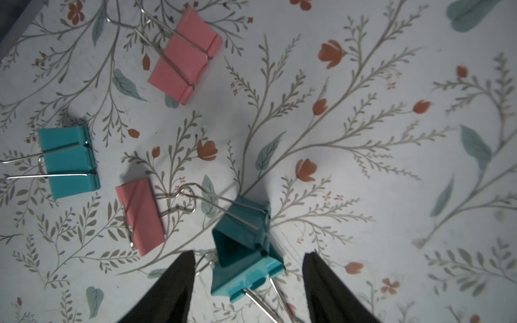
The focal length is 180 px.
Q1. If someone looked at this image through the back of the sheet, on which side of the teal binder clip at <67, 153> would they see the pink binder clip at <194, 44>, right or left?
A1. left

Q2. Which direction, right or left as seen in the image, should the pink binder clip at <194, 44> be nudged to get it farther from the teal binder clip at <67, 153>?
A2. right

